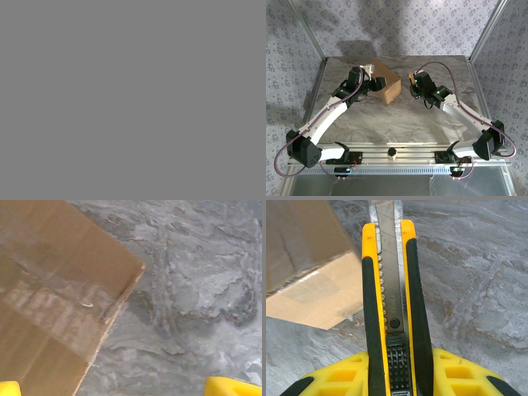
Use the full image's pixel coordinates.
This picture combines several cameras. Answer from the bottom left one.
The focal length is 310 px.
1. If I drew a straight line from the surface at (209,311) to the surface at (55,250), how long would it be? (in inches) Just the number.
14.6
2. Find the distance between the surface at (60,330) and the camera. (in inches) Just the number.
7.3
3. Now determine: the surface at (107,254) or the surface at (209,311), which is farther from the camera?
surface at (209,311)
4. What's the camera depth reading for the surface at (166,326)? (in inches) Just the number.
18.1
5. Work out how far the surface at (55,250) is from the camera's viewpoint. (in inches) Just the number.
8.0
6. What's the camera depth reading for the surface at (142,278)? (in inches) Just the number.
18.4
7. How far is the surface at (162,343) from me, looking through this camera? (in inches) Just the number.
17.5
